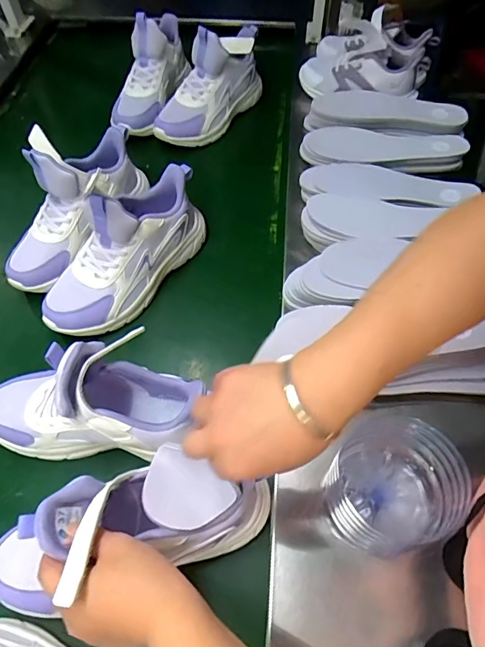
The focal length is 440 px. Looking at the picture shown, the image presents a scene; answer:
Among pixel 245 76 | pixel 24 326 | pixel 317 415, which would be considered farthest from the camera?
pixel 245 76

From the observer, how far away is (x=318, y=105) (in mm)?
806

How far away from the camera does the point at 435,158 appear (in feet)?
2.210

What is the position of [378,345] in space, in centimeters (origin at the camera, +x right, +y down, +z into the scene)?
(8.5, 1.4, 27.4)

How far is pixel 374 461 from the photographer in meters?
0.436

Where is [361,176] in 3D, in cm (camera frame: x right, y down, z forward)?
(16.8, -20.8, 62.4)

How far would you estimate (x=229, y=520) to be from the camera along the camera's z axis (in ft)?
1.220

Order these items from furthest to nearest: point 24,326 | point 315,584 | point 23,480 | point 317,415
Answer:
1. point 24,326
2. point 315,584
3. point 23,480
4. point 317,415

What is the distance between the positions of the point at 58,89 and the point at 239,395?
1016mm

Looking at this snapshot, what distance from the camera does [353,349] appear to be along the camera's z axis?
27.5cm

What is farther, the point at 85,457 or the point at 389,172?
the point at 389,172

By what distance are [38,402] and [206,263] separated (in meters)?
0.294

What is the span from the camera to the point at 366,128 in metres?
0.696

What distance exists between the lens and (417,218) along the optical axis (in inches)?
22.95

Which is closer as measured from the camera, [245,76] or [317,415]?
[317,415]

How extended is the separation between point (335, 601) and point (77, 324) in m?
0.448

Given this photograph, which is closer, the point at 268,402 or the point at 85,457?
the point at 268,402

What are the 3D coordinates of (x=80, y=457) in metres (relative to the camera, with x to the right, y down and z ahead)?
(-0.175, 0.145, 0.476)

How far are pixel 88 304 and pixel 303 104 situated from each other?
0.560 meters

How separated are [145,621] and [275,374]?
16.8 centimetres

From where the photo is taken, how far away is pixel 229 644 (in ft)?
0.846

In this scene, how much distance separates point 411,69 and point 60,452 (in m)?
0.778

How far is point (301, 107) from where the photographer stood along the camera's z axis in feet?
2.671
